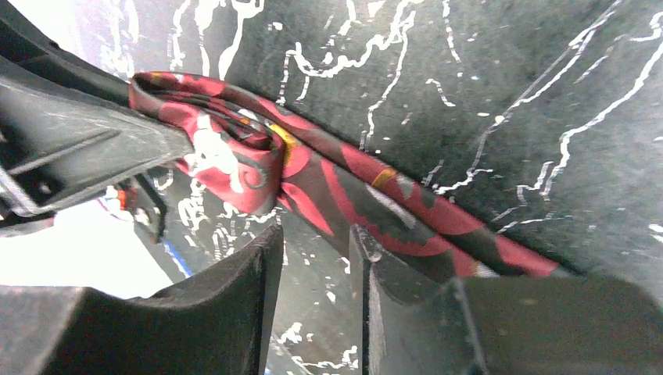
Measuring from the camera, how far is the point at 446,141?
0.13m

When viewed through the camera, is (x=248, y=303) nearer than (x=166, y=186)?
Yes

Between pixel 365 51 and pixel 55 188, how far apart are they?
168 millimetres

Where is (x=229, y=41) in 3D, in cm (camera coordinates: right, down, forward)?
(-5.5, -8.1, 18.1)

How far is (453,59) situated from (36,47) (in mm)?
199

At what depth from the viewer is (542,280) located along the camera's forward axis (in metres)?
0.03

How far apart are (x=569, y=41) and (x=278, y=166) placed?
0.408 ft

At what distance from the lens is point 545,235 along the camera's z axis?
0.12m

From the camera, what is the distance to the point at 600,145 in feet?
0.32

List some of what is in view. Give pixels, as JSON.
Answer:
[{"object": "tie", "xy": [375, 195]}]

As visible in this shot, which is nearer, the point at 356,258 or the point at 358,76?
the point at 356,258

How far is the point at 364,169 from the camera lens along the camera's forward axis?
15.1cm

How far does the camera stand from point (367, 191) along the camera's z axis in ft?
0.49

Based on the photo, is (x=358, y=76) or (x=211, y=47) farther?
(x=211, y=47)

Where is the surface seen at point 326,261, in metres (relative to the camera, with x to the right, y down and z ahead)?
(-0.003, 0.041, 0.198)

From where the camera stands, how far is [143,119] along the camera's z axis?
0.558 feet

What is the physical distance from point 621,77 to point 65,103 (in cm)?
21.1

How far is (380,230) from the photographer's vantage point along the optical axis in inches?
5.97
